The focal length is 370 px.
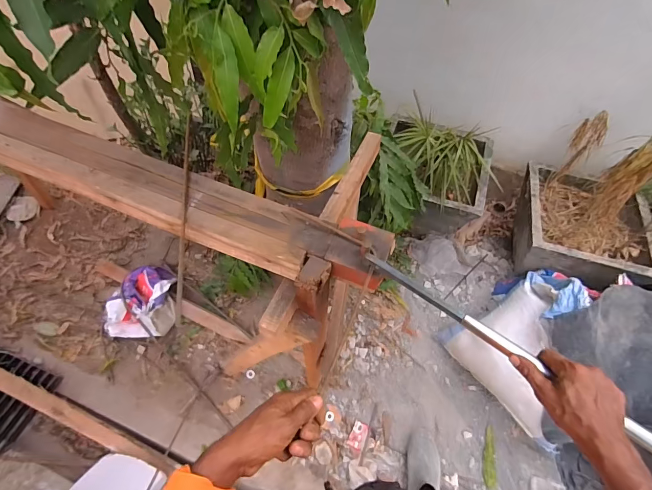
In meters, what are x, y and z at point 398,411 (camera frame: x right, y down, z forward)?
(0.267, 0.613, 1.363)

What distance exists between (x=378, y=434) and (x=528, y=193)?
42.44 inches

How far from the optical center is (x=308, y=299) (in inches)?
25.56

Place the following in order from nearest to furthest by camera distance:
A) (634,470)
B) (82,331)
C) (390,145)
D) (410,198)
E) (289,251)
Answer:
1. (634,470)
2. (289,251)
3. (390,145)
4. (410,198)
5. (82,331)

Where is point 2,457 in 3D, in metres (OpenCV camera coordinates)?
(-1.054, 0.691, 1.217)

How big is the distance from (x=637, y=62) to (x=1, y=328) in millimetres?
2566

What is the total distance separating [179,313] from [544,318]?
4.212 feet

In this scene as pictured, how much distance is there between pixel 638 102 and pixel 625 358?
3.075 feet

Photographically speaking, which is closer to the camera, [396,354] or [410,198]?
[410,198]

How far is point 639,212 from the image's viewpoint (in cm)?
139.6

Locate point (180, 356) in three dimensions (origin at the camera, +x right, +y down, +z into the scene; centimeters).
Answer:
(-55.9, 42.7, 143.0)

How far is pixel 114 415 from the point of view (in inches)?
51.61

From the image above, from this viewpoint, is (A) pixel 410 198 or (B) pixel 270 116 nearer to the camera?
(B) pixel 270 116

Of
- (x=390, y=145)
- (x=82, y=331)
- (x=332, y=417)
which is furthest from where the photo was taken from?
(x=82, y=331)

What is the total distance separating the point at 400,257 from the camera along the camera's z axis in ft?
5.184

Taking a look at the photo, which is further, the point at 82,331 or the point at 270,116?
the point at 82,331

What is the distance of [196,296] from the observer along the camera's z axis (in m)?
1.581

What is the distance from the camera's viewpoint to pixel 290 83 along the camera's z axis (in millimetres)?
383

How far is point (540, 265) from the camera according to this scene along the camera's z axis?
4.495ft

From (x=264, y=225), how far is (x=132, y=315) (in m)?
1.049

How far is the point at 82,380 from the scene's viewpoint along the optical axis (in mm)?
1368

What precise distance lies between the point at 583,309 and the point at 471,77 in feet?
3.577

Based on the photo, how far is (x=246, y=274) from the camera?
4.564ft
